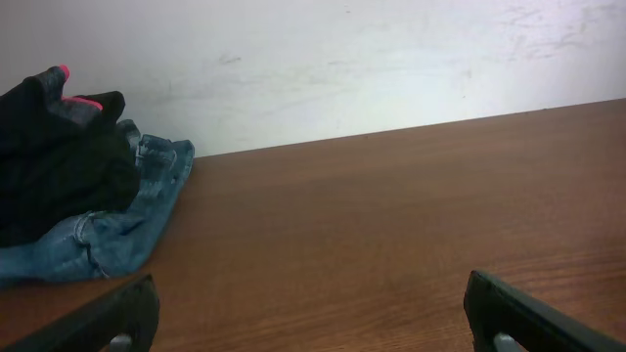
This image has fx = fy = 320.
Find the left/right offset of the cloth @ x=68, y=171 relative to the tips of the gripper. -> left by 27.1 centimeters
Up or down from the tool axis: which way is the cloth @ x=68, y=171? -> down
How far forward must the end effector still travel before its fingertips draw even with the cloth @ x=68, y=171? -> around 24.4 centimeters
